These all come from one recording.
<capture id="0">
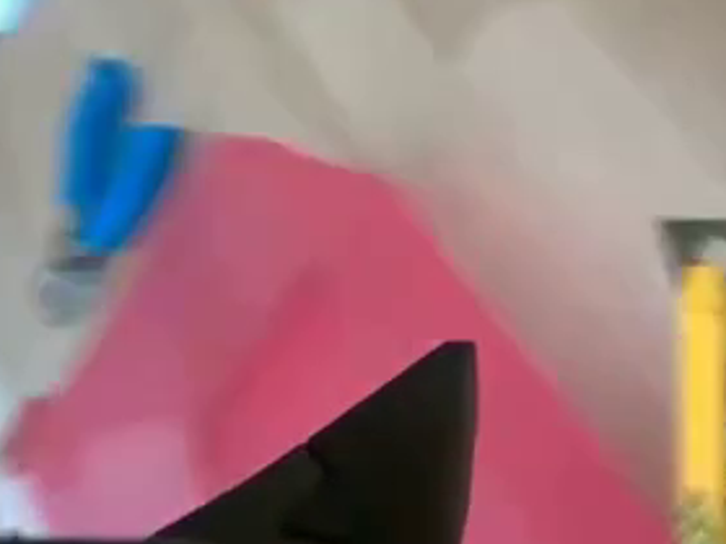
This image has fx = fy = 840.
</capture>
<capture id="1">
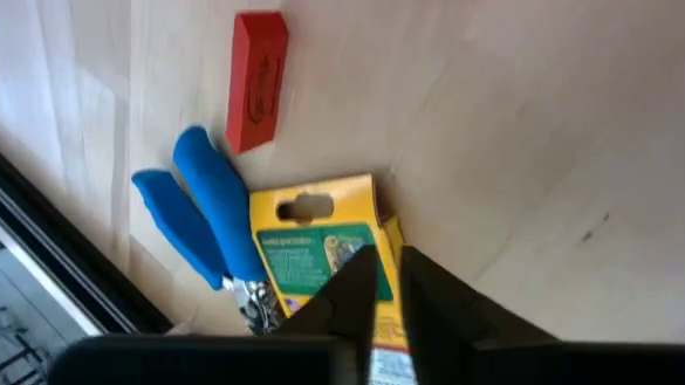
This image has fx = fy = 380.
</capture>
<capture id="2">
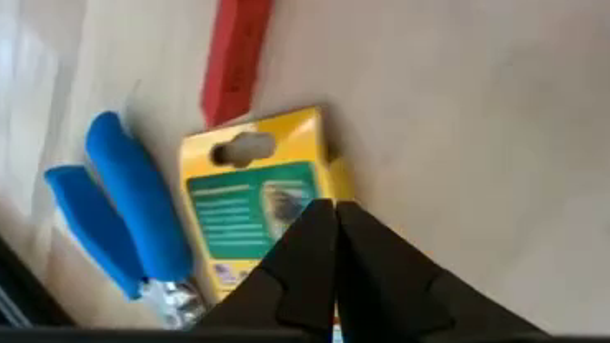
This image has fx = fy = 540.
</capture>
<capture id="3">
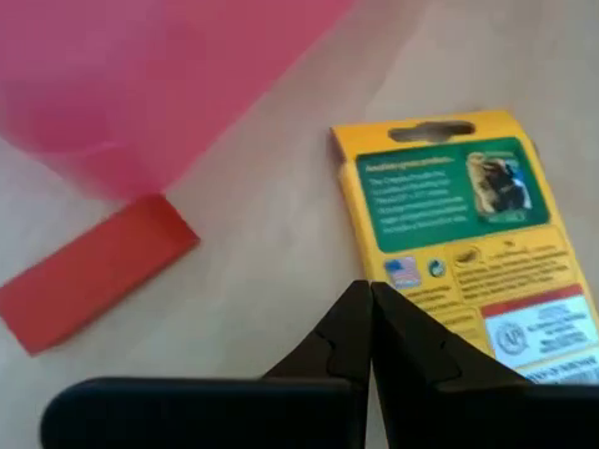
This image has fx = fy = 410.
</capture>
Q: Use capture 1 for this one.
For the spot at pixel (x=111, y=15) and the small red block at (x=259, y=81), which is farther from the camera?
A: The spot at pixel (x=111, y=15).
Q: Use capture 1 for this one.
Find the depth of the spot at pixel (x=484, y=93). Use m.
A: Around 0.106 meters.
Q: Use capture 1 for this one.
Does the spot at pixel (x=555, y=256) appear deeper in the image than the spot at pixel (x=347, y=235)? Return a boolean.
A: False
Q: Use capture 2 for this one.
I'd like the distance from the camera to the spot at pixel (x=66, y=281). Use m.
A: Around 0.311 meters.
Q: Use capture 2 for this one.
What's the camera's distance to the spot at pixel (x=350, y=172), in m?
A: Around 0.175 meters.
